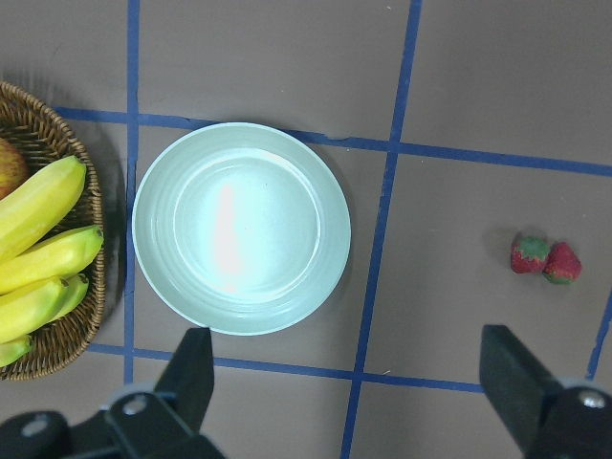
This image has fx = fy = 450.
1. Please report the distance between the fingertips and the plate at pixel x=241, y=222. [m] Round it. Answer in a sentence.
The separation between the fingertips and the plate at pixel x=241, y=222 measures 0.28 meters.
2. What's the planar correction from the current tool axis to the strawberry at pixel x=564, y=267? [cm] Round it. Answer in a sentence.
The in-plane displacement from the gripper axis to the strawberry at pixel x=564, y=267 amounts to 21 centimeters right and 5 centimeters down.
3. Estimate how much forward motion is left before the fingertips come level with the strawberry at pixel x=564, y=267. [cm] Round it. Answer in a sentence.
The approach-axis offset between the TCP and the strawberry at pixel x=564, y=267 is 25 centimeters.
